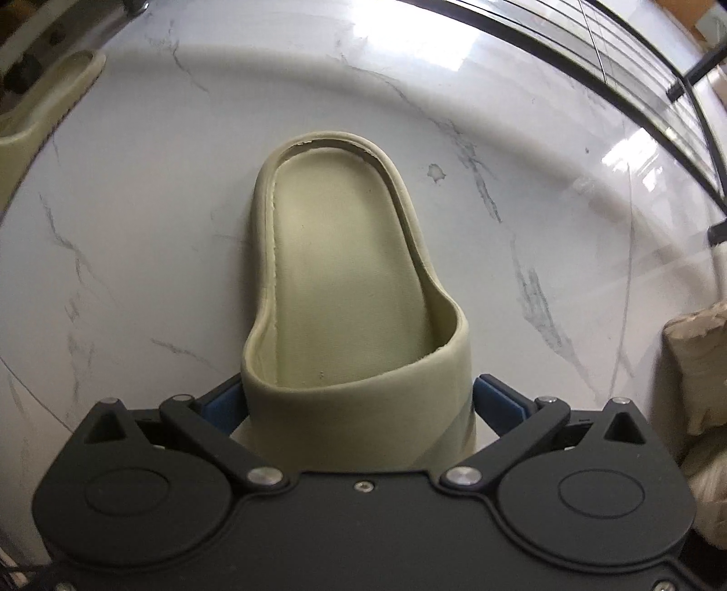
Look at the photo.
The point at (594,384) lies at roughly 25.6 cm from the camera.
distance from the point at (104,130) to the point at (137,133) is roughly 5.1 cm
The straight-line distance between the point at (222,355) and the point at (447,49) is 39.1 cm.
The camera sees the point at (524,389) at a depth of 24.6 cm.
